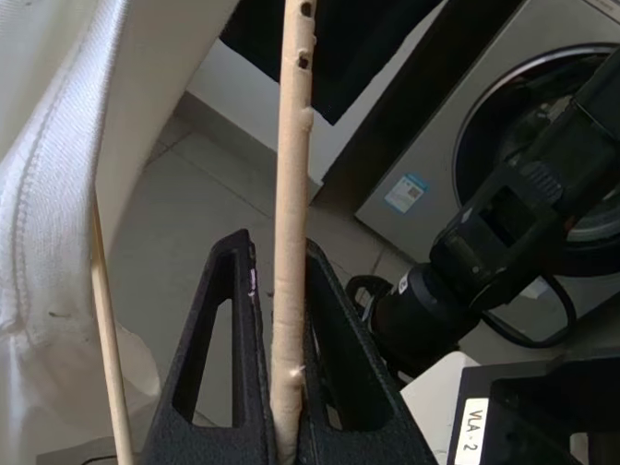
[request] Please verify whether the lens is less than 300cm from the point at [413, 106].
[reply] yes
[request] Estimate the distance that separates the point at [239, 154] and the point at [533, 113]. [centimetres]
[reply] 74.6cm
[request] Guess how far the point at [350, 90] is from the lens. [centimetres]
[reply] 84.9cm
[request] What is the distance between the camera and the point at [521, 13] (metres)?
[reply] 1.345m
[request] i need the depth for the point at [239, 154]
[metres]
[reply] 1.721m
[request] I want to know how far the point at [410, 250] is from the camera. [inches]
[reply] 67.2in
